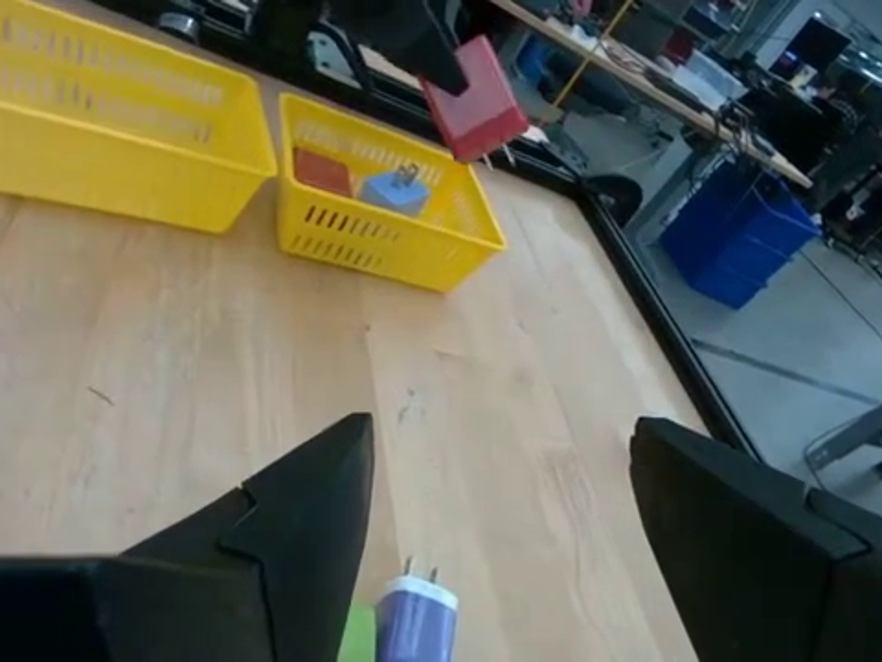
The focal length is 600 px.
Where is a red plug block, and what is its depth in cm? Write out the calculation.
Pixel: (482, 120)
Endpoints: (434, 119), (508, 82)
Size in pixels = √((508 − 434)² + (119 − 82)²) = 83 px
Physical size ≈ 4.7 cm
Depth = focal length × physical size / size in pixels = 600 × 4.7 / 83 = 34.0 cm
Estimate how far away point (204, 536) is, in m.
0.062
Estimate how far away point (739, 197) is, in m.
2.898
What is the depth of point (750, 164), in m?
2.859
